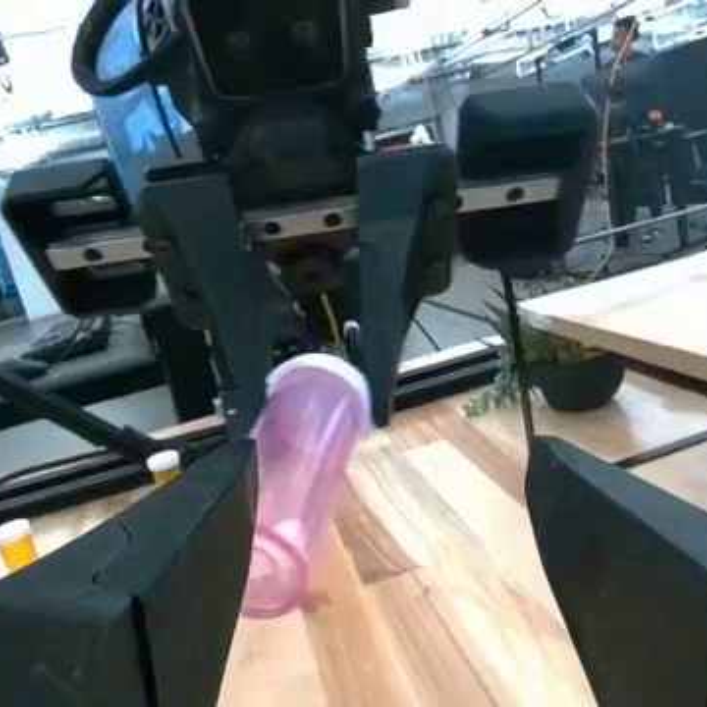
**In a straight line, how far is the translucent pink plastic bottle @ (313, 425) from the fingertips? (Unit: millimetres) Answer in JSON.**
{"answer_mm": 44}

